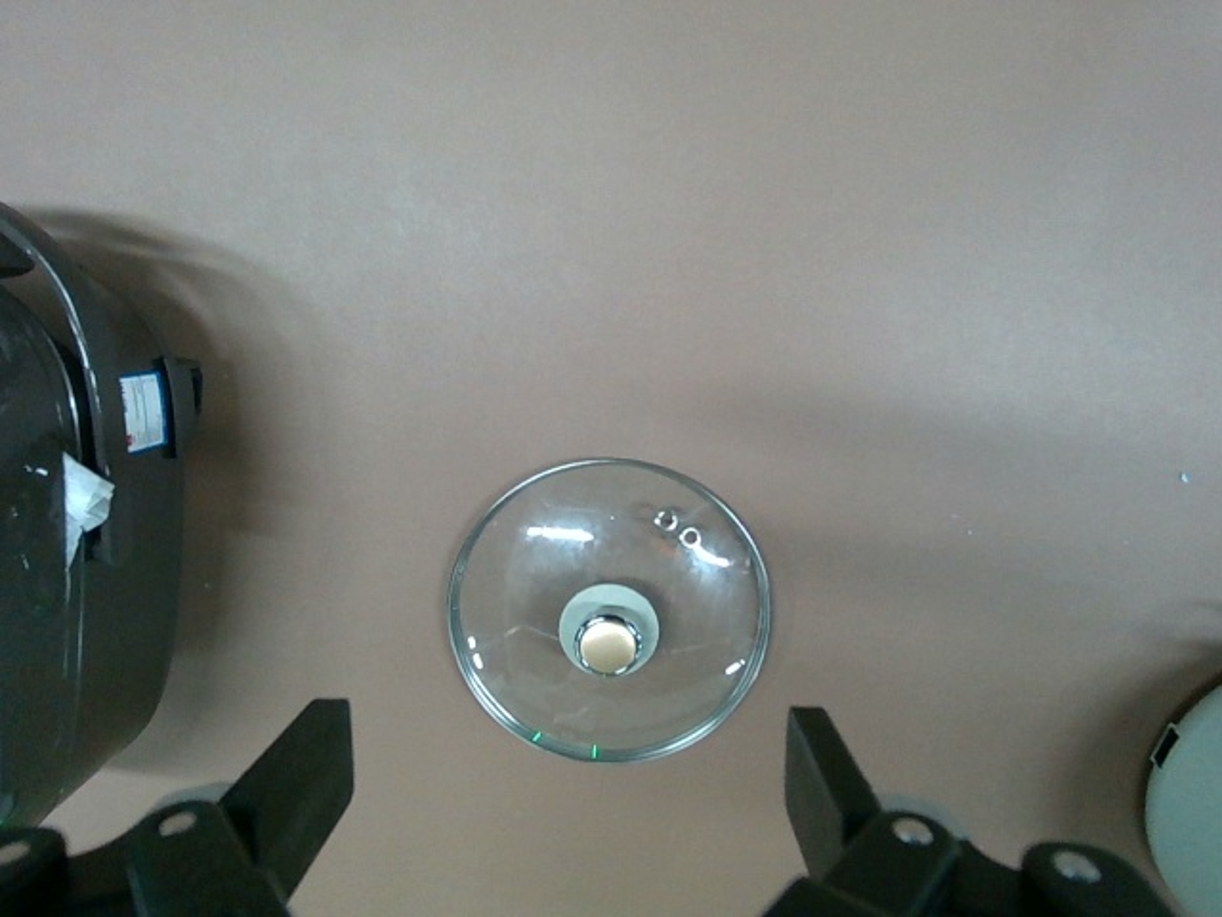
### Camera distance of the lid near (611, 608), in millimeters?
Approx. 514 millimeters

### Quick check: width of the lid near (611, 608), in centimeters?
Approx. 24.1 centimeters

